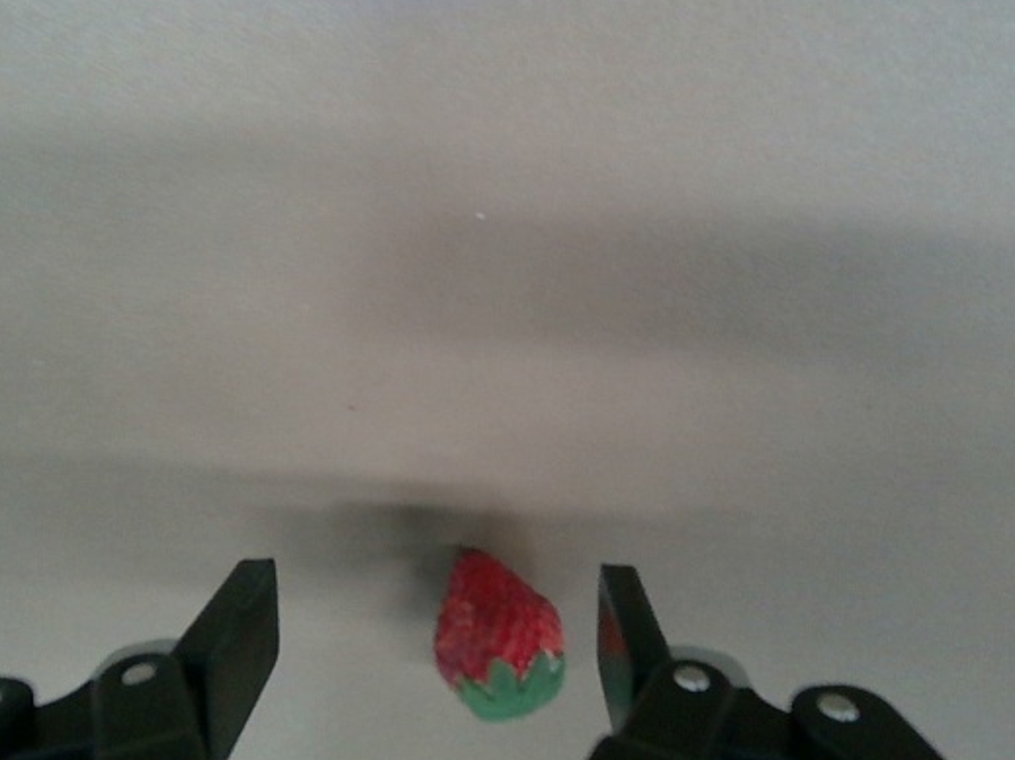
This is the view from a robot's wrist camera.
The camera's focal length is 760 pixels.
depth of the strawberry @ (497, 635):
0.174 meters.
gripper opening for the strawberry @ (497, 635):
0.030 meters.
